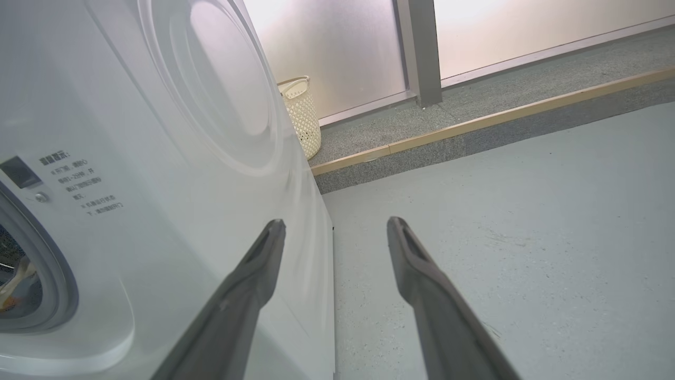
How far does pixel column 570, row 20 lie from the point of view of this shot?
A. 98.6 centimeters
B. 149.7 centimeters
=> A
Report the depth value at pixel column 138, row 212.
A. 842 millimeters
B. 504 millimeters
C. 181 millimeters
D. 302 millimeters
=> C
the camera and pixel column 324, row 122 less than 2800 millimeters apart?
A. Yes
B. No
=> A
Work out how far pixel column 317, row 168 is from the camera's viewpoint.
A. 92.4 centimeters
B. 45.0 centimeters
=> A
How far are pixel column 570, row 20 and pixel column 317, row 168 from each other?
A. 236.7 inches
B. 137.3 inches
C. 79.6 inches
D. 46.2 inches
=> D
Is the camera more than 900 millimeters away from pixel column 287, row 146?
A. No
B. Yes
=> A
